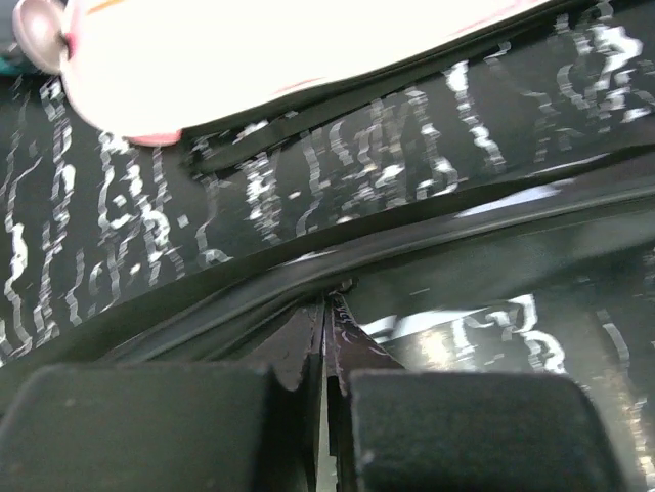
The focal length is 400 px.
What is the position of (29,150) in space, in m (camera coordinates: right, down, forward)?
(-0.301, -0.100, 0.395)

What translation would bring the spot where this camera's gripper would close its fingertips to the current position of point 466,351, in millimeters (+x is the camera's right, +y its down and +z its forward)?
(102, 55, 142)

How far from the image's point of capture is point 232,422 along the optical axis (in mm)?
31

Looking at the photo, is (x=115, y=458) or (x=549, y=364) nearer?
(x=115, y=458)

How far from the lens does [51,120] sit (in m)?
0.398

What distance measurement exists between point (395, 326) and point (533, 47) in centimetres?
25.8

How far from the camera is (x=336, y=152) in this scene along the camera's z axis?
1.115 feet

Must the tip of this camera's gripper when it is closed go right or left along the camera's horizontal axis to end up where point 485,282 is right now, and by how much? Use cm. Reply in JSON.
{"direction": "right", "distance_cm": 11.9}

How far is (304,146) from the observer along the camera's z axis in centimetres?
34.6

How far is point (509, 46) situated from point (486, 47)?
0.061ft

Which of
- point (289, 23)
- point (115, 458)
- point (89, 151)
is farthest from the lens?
point (89, 151)

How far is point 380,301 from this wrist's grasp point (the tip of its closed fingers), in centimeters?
16.6

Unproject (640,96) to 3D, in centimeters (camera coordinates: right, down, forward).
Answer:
(24.2, -11.9, 30.7)

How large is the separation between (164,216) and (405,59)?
0.808 feet

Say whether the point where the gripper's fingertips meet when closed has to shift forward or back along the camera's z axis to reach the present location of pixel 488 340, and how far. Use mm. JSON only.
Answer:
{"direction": "forward", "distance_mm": 141}

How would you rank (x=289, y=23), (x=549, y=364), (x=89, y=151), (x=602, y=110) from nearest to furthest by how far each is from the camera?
1. (x=549, y=364)
2. (x=602, y=110)
3. (x=289, y=23)
4. (x=89, y=151)

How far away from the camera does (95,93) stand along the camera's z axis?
14.29 inches

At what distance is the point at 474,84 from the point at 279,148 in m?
0.173

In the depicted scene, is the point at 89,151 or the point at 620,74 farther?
the point at 89,151

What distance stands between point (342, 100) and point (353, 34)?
54 millimetres

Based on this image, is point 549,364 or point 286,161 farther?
point 286,161

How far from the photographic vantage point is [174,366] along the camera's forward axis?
3.4cm

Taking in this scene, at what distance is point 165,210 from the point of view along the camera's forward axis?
35.6 centimetres

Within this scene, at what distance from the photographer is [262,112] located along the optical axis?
345 mm

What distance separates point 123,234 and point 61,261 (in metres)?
0.065

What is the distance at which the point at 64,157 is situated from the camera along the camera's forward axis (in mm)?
386

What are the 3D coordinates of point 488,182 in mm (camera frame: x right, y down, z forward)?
(126, -53, 313)
